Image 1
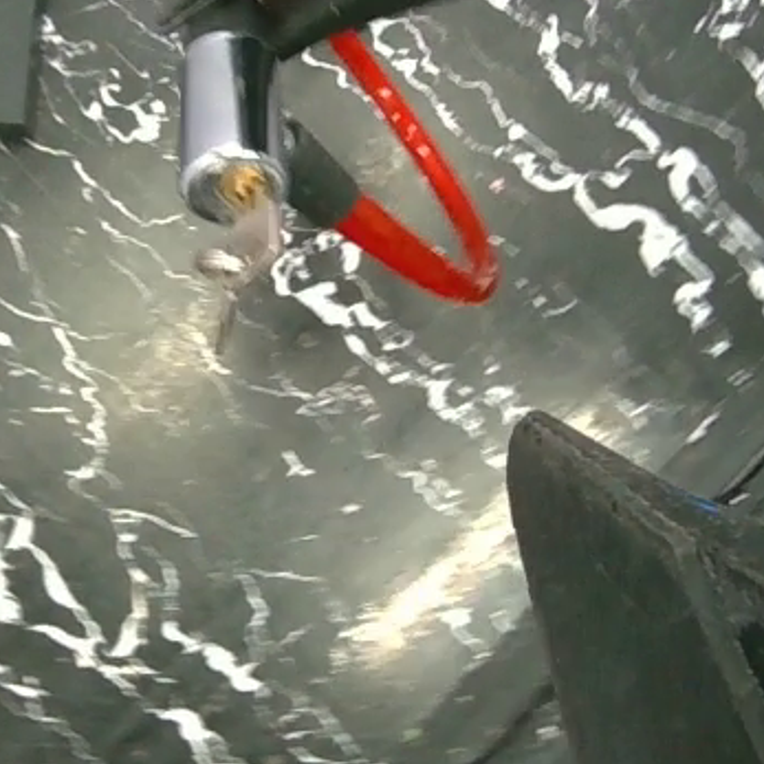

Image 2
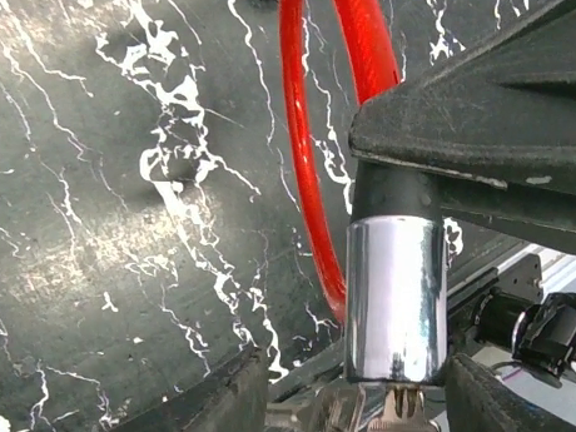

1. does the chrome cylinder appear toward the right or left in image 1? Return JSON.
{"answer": "left"}
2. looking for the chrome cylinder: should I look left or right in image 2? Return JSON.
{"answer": "right"}
